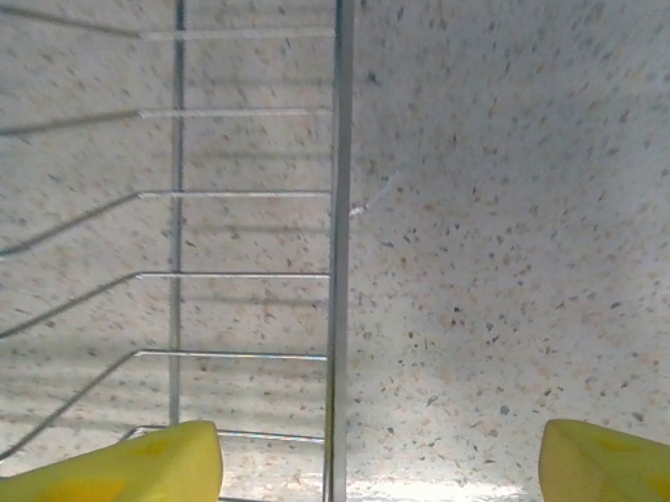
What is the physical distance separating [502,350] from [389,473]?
0.069 meters

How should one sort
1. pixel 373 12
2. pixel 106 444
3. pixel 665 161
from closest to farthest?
pixel 665 161, pixel 373 12, pixel 106 444

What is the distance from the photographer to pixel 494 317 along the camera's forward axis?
0.657ft

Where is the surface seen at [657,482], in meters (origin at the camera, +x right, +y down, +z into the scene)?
(0.044, 0.032, 0.066)

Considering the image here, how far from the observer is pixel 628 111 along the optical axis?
18.9cm

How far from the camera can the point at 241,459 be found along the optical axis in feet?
0.734

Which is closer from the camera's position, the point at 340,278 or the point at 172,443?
the point at 172,443

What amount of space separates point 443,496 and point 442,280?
0.087m

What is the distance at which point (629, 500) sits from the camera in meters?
0.060

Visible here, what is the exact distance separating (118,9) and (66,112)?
0.051m

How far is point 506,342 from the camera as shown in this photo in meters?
0.199

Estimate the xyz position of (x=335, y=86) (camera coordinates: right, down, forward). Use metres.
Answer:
(0.000, -0.068, 0.213)

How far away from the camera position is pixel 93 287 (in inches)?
9.40

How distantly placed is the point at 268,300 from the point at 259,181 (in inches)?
1.98

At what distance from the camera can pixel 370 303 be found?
8.30 inches

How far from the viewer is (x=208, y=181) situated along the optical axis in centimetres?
22.6

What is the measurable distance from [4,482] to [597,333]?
18.9 centimetres

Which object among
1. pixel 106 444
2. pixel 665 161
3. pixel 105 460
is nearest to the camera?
pixel 105 460

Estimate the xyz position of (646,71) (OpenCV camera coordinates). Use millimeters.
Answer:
(118, -68, 187)

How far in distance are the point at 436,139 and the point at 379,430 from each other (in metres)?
0.120

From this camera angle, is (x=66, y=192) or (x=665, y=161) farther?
(x=66, y=192)

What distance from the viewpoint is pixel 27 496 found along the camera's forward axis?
0.069 meters

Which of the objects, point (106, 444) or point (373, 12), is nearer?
point (373, 12)
